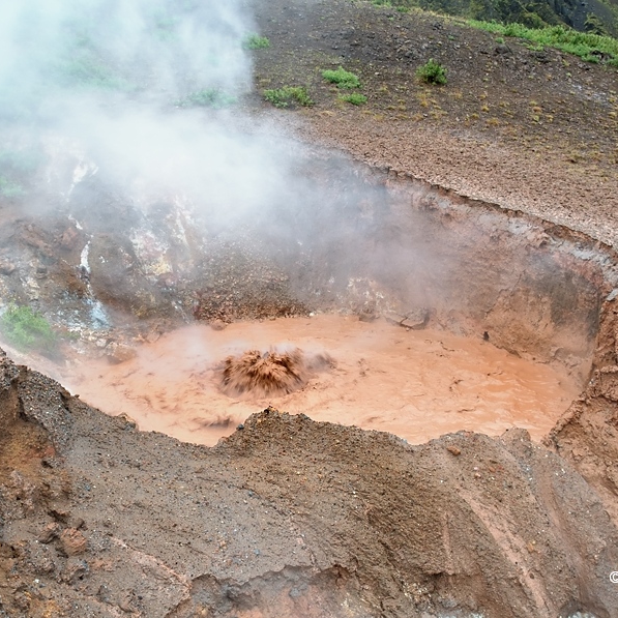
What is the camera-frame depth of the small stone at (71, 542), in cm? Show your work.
Opposite edges: (72, 527), (72, 556)
Actual size across the view ≈ 16.1 cm
Apparent size = 556 − 527 = 29 px
Focal length ≈ 620 px
Distance from the camera = focal length × actual size / apparent size = 620 × 16.1 / 29 = 344.2 cm
